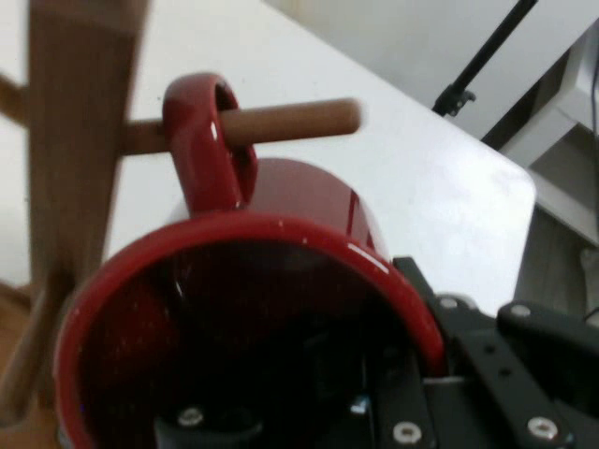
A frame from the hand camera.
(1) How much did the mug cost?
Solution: I can't tell the mug's price from a photo.
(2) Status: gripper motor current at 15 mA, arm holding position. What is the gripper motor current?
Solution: 15 mA
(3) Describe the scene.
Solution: A shiny red mug hangs by its handle from a wooden peg on a stand. Black gripper parts with metal screws reach into the mug from the bottom of the view. A white tabletop is behind it, with a gray floor beyond.
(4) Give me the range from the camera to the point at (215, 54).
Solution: 0.552 meters
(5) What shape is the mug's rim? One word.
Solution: Round
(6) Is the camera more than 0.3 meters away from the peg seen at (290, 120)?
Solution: no
